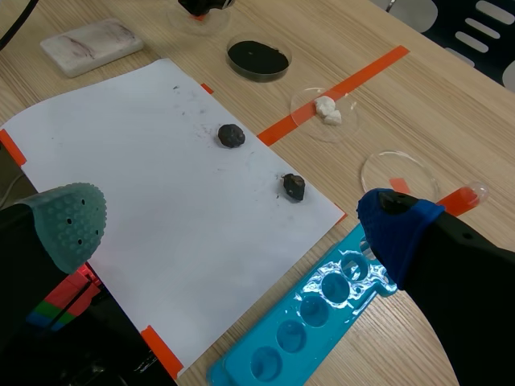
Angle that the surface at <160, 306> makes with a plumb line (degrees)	90 deg
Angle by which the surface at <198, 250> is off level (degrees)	0 deg
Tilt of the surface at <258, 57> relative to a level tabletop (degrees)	1 deg
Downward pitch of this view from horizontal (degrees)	60 deg
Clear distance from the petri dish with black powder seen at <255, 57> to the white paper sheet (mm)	55 mm
